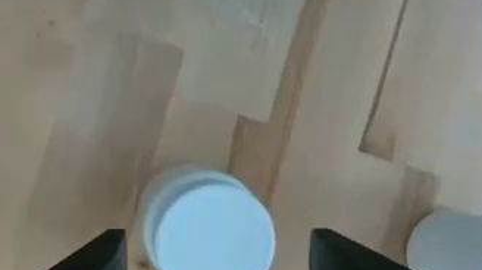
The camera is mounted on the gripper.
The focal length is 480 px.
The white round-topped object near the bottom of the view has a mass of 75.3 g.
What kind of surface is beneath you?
It's a light brown wooden surface made of joined strips.
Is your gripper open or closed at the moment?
Open
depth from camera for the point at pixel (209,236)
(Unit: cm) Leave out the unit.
13.4
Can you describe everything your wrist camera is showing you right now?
I'm looking down at a light wooden surface made of joined strips in paler and darker tones. A white, round-topped object is near the bottom, between the dark tips of my gripper. Another pale, rounded object is partly cut off at the right edge.
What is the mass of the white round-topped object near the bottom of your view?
75.3 g
